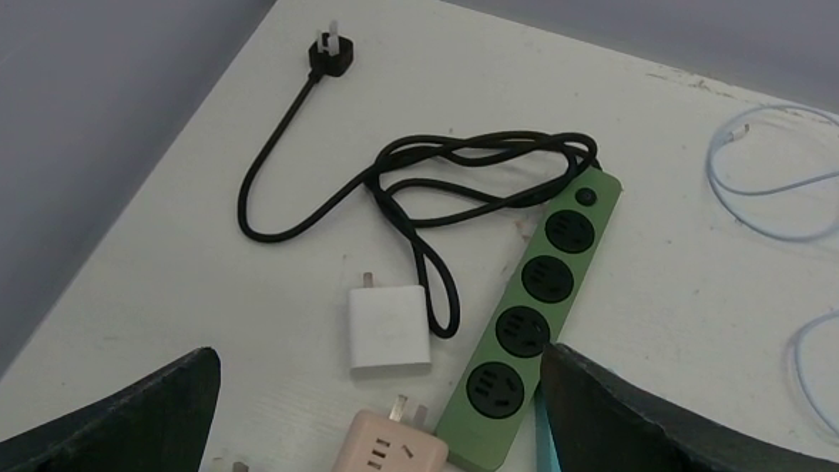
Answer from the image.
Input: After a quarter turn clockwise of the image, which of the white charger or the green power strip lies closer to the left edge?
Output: the green power strip
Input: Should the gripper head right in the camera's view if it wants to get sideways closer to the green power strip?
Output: yes
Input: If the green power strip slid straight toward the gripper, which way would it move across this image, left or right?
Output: left
